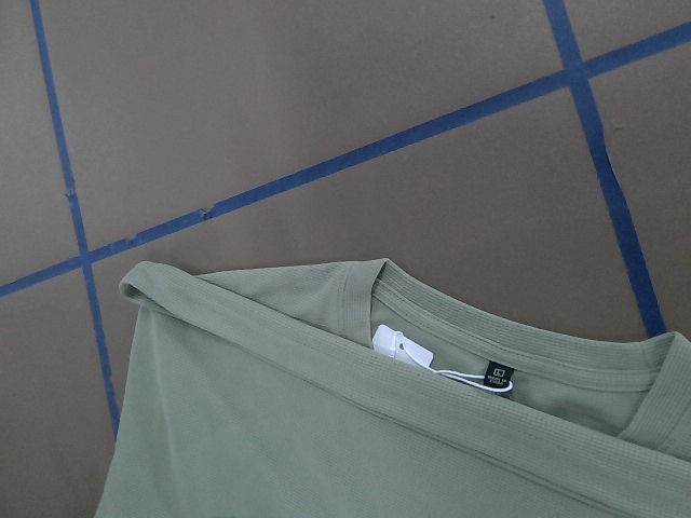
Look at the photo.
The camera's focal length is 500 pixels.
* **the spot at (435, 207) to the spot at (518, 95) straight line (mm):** 81
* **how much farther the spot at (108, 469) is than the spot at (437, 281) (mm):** 94
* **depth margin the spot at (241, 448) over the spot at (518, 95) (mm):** 58
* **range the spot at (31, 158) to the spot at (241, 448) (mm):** 315
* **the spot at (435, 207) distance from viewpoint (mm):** 311
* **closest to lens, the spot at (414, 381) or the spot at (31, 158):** spot at (414, 381)
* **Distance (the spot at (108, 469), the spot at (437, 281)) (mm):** 310
